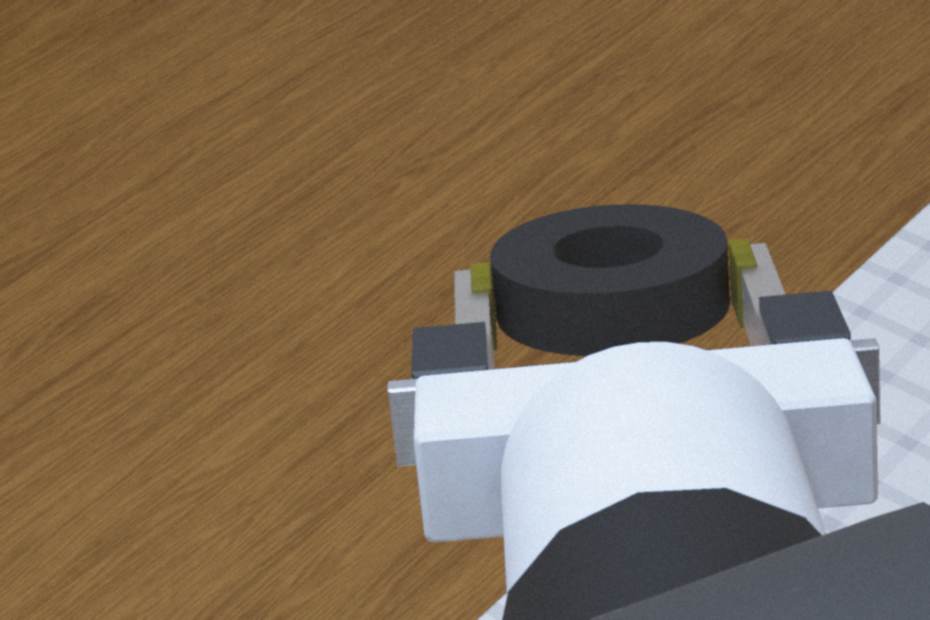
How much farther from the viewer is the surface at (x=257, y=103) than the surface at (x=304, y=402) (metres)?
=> approximately 0.39 meters
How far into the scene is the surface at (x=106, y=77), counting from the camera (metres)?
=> approximately 2.48 meters
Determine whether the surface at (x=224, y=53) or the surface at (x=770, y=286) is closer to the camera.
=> the surface at (x=770, y=286)
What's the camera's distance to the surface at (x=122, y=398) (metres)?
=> approximately 2.05 meters
